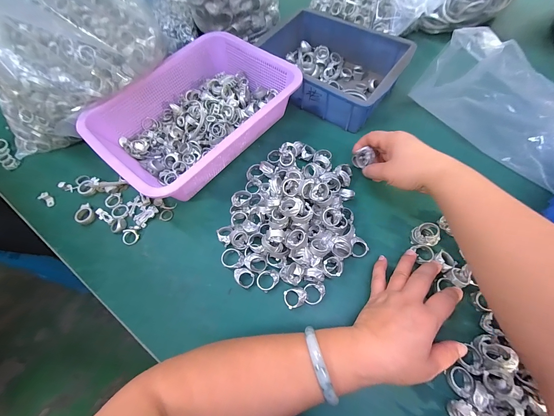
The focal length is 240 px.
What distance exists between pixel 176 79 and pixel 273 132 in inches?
7.81

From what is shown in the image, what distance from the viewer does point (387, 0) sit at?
1.483ft

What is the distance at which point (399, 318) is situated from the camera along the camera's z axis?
0.779 ft

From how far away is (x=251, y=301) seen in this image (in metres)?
0.306

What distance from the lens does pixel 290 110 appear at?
0.440m

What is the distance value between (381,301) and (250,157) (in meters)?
0.291

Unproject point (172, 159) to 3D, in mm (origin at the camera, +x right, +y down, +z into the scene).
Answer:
(-165, -77, 381)

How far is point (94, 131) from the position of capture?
362 millimetres

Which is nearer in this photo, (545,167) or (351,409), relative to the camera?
(351,409)

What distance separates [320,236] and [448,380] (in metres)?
0.201

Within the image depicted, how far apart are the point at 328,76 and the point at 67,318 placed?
1.283 metres

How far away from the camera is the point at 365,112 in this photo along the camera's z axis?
0.388m

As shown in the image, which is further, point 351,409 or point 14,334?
point 14,334

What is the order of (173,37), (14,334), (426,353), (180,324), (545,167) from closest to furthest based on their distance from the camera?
(426,353) → (180,324) → (545,167) → (173,37) → (14,334)

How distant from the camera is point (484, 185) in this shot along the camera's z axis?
234mm

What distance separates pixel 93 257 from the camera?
13.53 inches

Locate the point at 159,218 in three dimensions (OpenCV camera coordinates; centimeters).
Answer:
(-17.7, 1.6, 36.3)

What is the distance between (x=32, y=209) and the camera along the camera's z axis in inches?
14.77

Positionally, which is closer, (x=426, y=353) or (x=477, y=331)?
(x=426, y=353)

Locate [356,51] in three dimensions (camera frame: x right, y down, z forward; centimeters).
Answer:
(15.6, -30.7, 47.0)

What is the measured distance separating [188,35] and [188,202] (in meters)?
0.412

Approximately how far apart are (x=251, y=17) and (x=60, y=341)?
1285mm

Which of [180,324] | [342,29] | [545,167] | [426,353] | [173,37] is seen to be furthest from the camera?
[173,37]
